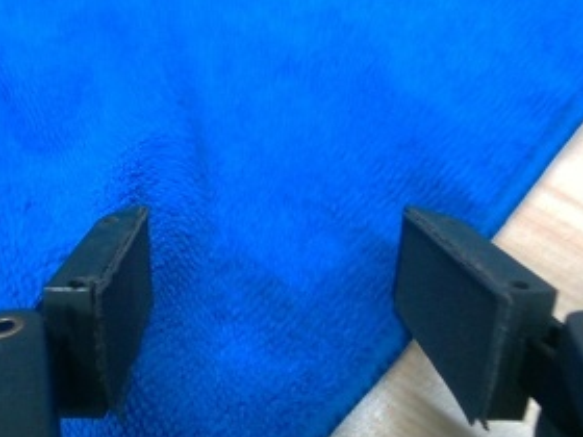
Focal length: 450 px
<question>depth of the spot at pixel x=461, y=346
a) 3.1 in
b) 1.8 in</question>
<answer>a) 3.1 in</answer>
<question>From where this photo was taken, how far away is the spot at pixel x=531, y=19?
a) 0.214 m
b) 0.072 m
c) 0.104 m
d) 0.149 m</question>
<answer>d) 0.149 m</answer>
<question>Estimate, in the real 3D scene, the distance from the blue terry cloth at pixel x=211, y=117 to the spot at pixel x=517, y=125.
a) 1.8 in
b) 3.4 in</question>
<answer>b) 3.4 in</answer>
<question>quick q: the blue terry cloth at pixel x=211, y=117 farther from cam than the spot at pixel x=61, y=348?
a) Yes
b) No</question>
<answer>a) Yes</answer>
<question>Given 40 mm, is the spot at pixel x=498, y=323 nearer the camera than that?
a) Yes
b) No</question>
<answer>b) No</answer>
